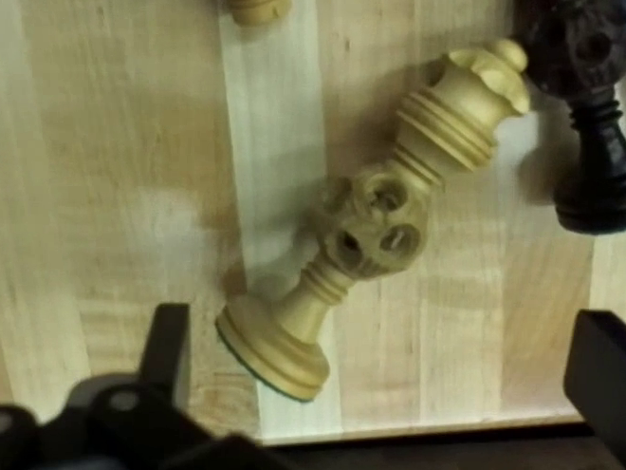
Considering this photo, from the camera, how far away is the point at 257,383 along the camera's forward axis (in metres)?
0.22

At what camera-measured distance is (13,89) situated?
0.609 ft

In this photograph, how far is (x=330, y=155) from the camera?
199 mm

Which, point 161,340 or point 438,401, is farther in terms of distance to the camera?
point 438,401

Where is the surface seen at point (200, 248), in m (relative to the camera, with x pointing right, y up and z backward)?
(-0.034, -0.004, -0.205)

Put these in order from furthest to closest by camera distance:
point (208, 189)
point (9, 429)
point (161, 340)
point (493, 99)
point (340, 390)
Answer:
point (340, 390) → point (208, 189) → point (493, 99) → point (161, 340) → point (9, 429)

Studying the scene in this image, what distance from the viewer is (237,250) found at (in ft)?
0.68

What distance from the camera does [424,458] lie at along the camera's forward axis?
0.830ft

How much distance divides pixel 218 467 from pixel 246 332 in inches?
3.74

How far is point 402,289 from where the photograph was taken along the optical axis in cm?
21.4

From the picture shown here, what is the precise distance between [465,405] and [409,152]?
0.09 m

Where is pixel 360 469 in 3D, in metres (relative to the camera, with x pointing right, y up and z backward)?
(0.017, -0.084, -0.249)

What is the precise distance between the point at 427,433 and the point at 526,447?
37mm

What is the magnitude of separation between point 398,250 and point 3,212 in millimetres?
113

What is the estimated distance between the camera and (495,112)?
0.18 m

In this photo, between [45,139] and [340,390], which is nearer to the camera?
[45,139]

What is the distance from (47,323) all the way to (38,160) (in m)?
0.05

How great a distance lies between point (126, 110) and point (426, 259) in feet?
0.32

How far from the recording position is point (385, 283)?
0.21 meters

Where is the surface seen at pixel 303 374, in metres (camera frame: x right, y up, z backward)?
(-0.003, -0.037, -0.185)

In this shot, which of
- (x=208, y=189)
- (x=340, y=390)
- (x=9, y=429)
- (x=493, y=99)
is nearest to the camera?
(x=9, y=429)

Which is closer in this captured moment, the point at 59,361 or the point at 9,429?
the point at 9,429

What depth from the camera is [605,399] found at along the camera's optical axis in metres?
0.15
